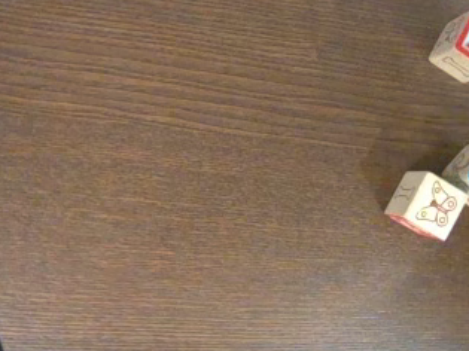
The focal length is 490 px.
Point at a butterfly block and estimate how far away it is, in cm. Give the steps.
Position in the image: (428, 203)
Opposite edges: (396, 189), (456, 218)
Apparent size = √((456 − 396)² + (218 − 189)²) = 67 px
Actual size ≈ 3.8 cm
Distance from the camera = focal length × actual size ÷ apparent size = 490 × 3.8 ÷ 67 = 27.8 cm
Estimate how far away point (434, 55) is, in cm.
30.1
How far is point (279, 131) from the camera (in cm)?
29.5
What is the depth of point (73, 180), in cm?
28.0
